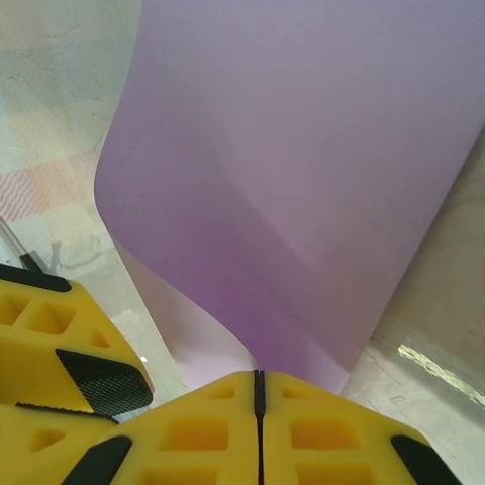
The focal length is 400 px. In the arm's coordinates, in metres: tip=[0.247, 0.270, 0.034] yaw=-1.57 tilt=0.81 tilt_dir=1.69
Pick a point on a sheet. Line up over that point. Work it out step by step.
Sheet: at (320, 172)
Going straight down, the gripper lands at: (322, 342)
Gap right in the picture ≈ -0.005 m
Gap up in the picture ≈ 0.047 m
Picture right, in the arm's axes = (cos(yaw), sin(yaw)) = (cos(-1.57), sin(-1.57)) = (0.001, -1.000)
Picture up, in the arm's axes = (-sin(yaw), cos(yaw)) = (1.000, 0.001)
Move = gap right × picture right + gap up × picture up = -0.005 × (0.001, -1.000) + 0.047 × (1.000, 0.001) = (0.047, 0.005) m
Target = tip + move = (0.247, 0.270) + (0.047, 0.005) = (0.294, 0.275) m
Length of the move = √(0.047² + 0.005²) = 0.047 m
Lined up before moving (within 0.02 m)? 0.047 ≥ 0.02, so no
